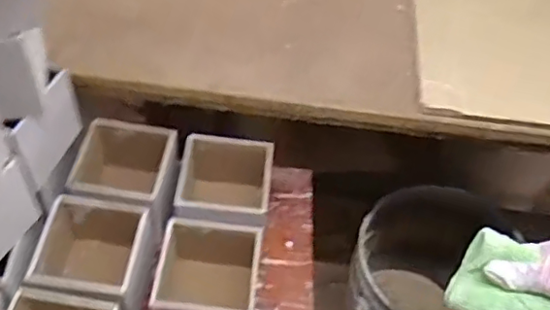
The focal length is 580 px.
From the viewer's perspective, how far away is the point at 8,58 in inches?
22.23

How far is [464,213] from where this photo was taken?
1.225 meters

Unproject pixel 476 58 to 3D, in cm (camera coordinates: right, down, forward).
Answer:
(29.8, -14.2, 86.9)

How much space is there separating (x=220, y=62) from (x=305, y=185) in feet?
0.775

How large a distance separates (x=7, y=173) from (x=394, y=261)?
0.950 metres

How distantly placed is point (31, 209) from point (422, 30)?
1.964ft

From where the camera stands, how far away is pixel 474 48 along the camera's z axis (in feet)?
2.850

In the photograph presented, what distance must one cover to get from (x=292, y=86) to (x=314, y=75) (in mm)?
36

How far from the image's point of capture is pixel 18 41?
0.559m

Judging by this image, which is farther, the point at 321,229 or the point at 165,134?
the point at 321,229

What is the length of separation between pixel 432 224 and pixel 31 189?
850mm

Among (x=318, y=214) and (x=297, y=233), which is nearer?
(x=297, y=233)

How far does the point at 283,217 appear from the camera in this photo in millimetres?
843

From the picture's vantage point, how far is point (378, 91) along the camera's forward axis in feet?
2.449

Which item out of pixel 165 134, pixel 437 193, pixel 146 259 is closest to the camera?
pixel 146 259

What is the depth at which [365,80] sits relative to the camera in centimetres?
76.0

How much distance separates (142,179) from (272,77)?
258mm

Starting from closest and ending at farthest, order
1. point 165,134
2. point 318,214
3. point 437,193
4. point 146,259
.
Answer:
1. point 146,259
2. point 165,134
3. point 437,193
4. point 318,214

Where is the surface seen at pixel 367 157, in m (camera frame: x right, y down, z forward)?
(0.217, 0.007, 1.377)

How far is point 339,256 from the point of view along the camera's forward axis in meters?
1.317

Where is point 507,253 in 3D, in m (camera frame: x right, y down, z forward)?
(0.191, 0.080, 0.481)

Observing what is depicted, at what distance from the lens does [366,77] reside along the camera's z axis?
0.767 meters

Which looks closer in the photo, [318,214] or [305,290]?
[305,290]
